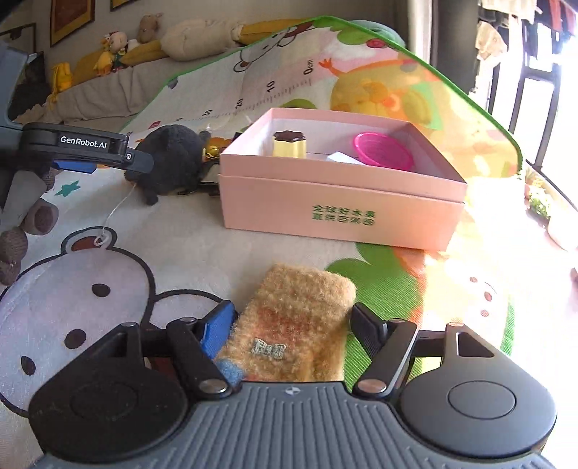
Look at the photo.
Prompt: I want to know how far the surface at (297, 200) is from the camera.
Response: 20.4 cm.

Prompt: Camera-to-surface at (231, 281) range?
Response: 18.8 cm.

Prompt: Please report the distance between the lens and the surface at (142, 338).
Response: 8.0 cm.

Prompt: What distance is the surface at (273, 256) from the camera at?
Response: 20.8 cm.

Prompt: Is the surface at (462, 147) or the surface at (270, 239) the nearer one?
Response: The surface at (270, 239).

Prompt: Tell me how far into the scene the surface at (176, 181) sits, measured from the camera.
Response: 26.2 cm.

